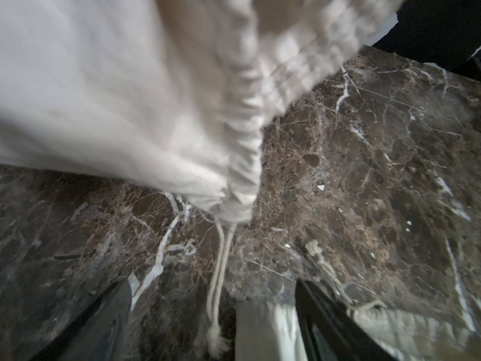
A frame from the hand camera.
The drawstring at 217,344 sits 5.3 centimetres from the gripper's fingertips.
